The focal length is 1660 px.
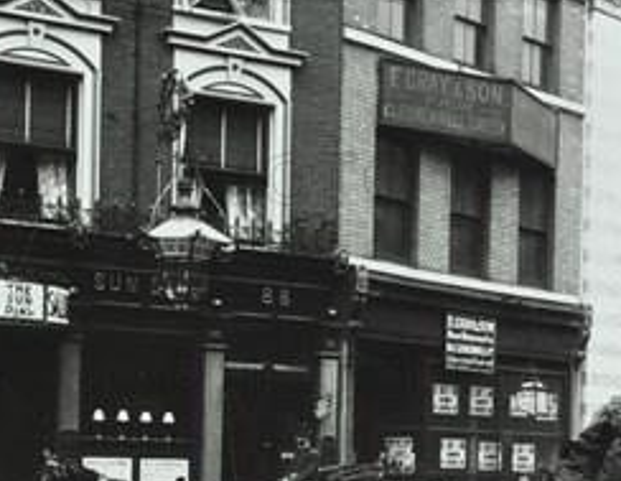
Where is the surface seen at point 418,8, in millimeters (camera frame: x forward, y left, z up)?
(25573, -1679, 3601)

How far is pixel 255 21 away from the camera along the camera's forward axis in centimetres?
2293

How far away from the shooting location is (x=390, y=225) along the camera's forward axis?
2519 centimetres

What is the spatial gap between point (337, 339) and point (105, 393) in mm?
3518

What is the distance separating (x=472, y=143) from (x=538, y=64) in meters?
2.73

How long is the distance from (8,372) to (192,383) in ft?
8.43

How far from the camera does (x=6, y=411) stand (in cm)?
2114

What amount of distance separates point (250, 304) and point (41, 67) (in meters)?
4.27

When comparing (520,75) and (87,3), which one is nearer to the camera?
(87,3)

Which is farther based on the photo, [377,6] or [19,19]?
[377,6]

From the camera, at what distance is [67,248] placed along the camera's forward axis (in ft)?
68.5

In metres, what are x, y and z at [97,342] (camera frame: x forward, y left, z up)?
(21.75, 2.74, -1.30)

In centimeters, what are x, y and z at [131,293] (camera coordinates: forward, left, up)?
(2155, 230, -68)

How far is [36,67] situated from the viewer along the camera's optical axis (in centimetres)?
2110

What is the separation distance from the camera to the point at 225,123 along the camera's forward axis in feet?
75.1

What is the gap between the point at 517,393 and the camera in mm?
27091

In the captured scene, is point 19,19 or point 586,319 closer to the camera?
point 19,19

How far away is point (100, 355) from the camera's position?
21803 millimetres

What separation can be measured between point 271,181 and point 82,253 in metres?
3.32

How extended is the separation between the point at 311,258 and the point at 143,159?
2837mm

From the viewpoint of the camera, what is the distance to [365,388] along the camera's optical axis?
82.3 feet
